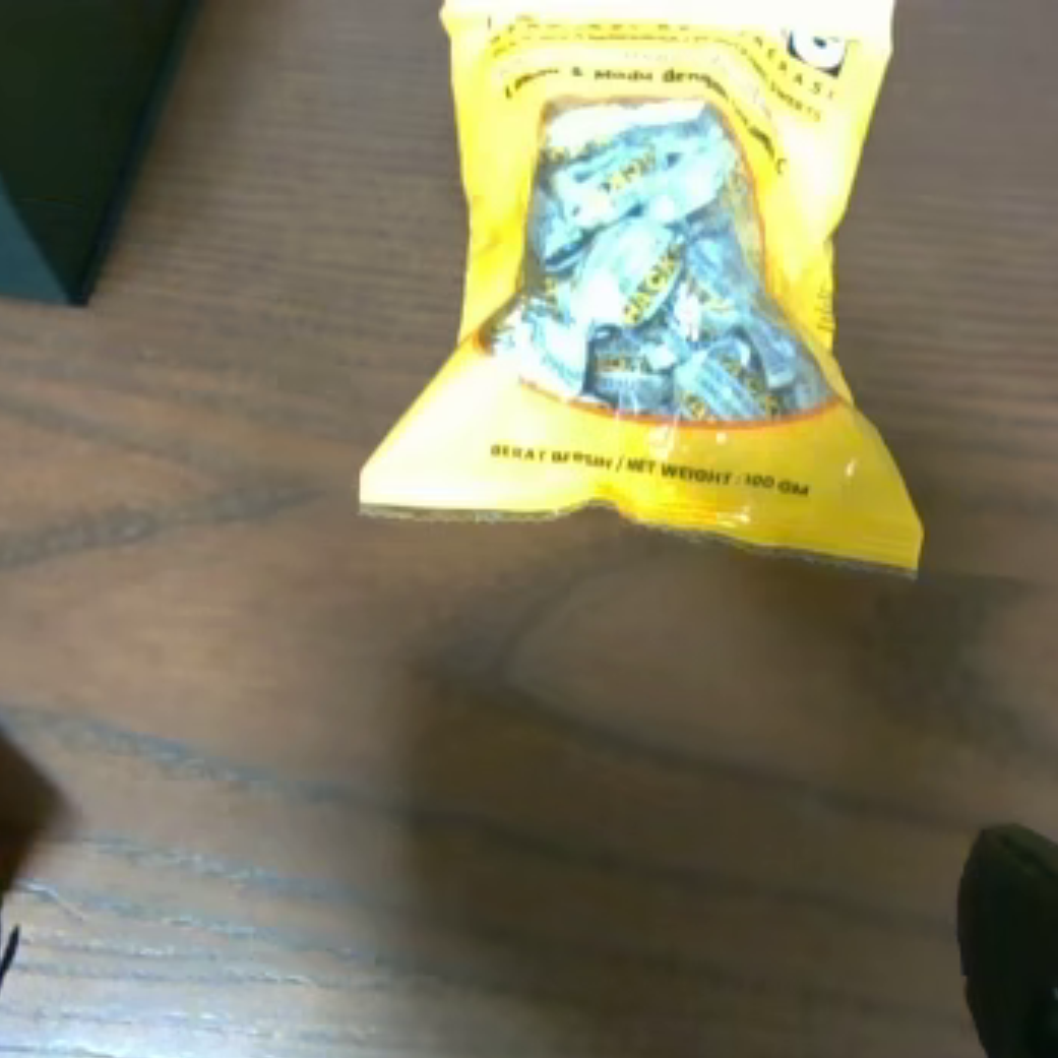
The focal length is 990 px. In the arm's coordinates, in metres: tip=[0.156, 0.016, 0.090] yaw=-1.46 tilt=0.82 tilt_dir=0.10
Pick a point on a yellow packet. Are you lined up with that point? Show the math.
Yellow packet: pixel (638, 391)
Where the gripper would land, going straight down: (458, 930)
Offset right in the image: about 0.035 m
Offset up in the image: about 0.100 m
Image right, in the arm's axes = (cos(yaw), sin(yaw)) = (cos(-1.46), sin(-1.46)) = (0.111, -0.994)
Image up, in the arm's axes = (-sin(yaw), cos(yaw)) = (0.994, 0.111)
Move = offset right * image right + offset up * image up = 0.035 * (0.111, -0.994) + 0.100 * (0.994, 0.111) = (0.103, -0.024) m
Goal = tip + move = (0.156, 0.016) + (0.103, -0.024) = (0.259, -0.008) m
Length of the move = sqrt(0.103^2 + (-0.024)^2) = 0.106 m
Lined up (within 0.02 m)? 0.106 >= 0.02, so no
